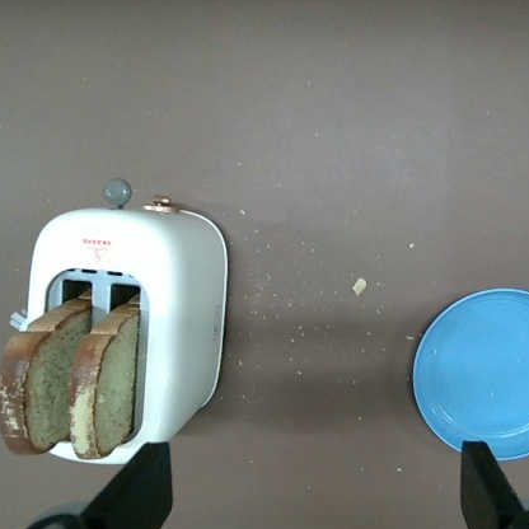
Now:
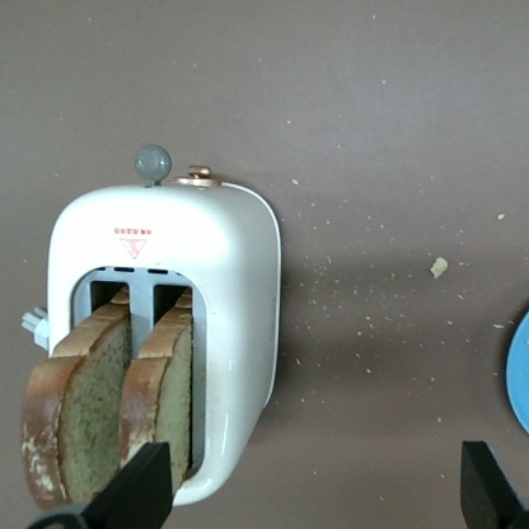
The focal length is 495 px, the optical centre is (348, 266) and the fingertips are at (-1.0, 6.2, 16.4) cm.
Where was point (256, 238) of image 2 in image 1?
[199, 253]
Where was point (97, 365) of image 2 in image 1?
[61, 341]
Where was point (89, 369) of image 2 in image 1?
[54, 342]
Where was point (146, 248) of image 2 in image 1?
[106, 255]
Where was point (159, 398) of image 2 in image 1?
[102, 362]
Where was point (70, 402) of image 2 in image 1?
[36, 364]
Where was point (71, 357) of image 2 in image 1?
[40, 332]
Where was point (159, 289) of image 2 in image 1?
[115, 287]
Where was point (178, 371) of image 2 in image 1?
[123, 349]
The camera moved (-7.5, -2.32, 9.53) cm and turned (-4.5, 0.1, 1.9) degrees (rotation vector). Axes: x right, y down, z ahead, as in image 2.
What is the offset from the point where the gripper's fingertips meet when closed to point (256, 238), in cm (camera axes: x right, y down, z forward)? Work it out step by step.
Same point in image 1: (199, 253)
Lens distortion: small
With the camera's turn undone = (199, 253) rotated by (4.5, -0.1, -1.9) degrees = (196, 219)
Disparity in x = 196 - 256 = -60 px
Pixels from centre = 196 - 348 = -152 px
Depth = (focal length * move right - pixels from centre * move ahead) / disparity = (495 * (-7.5) - (-152) * 9.53) / (-60) = (-3712.5 - (-1448.56)) / (-60) = -2263.94 / (-60) = 37.7 cm
Right of the camera = (x - centre x) * depth / focal length = (256 - 348) * 37.7 / 495 = -7.0 cm
Down from the camera = (y - centre y) * depth / focal length = (238 - 266) * 37.7 / 495 = -2.1 cm
Offset = (right, down, depth) - fingertips = (-7.0, -2.1, 37.7) - (-1.0, 6.2, 16.4) = (-6.0, -8.3, 21.3) cm
Between the fingers? no
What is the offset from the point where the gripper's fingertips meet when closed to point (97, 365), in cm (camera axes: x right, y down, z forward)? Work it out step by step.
Same point in image 1: (61, 341)
Lens distortion: small
With the camera's turn undone = (61, 341) rotated by (4.5, -0.1, -1.9) degrees = (65, 311)
Disparity in y = 311 - 365 = -54 px
Pixels from centre = 311 - 266 = 45 px
Depth = (focal length * move down - pixels from centre * move ahead) / disparity = (495 * (-2.32) - 45 * 9.53) / (-54) = (-1148.4 - 428.85) / (-54) = -1577.25 / (-54) = 29.2 cm
Right of the camera = (x - centre x) * depth / focal length = (97 - 348) * 29.2 / 495 = -14.8 cm
Down from the camera = (y - centre y) * depth / focal length = (365 - 266) * 29.2 / 495 = 5.8 cm
Offset = (right, down, depth) - fingertips = (-14.8, 5.8, 29.2) - (-1.0, 6.2, 16.4) = (-13.8, -0.4, 12.8) cm
Between the fingers? no
